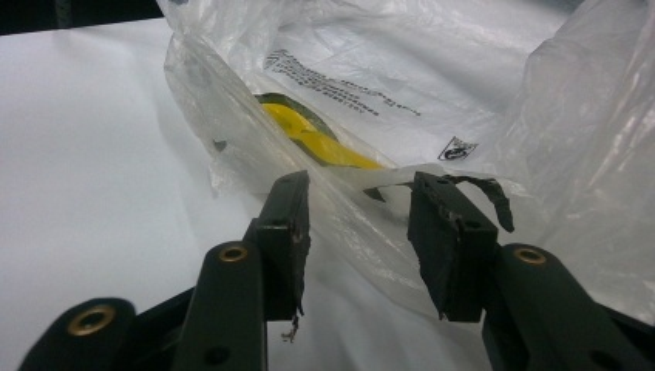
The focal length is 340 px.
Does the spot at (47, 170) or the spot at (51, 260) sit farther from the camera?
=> The spot at (47, 170).
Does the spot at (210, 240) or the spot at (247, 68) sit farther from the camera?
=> The spot at (247, 68).
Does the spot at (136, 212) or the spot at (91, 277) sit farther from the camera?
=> The spot at (136, 212).
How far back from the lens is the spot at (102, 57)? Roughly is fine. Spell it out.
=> Ten inches.
